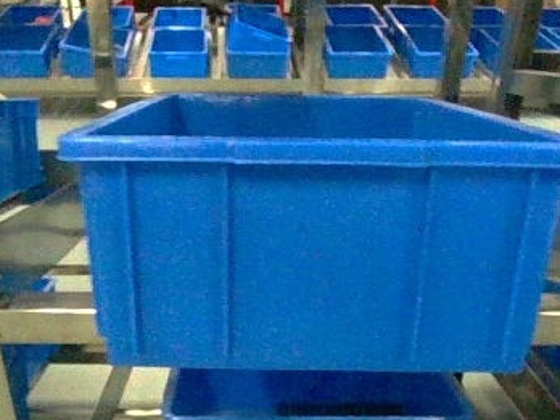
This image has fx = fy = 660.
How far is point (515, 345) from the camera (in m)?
0.477
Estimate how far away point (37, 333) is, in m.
0.630
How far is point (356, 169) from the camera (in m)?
0.418
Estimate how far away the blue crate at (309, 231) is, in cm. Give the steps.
Physical size ≈ 31.7 cm
Endpoints: (89, 228), (552, 236)
Size in pixels = √((552 - 89)² + (236 - 228)²) = 463 px
Depth = focal length × physical size / size in pixels = 660 × 31.7 / 463 = 45.2 cm
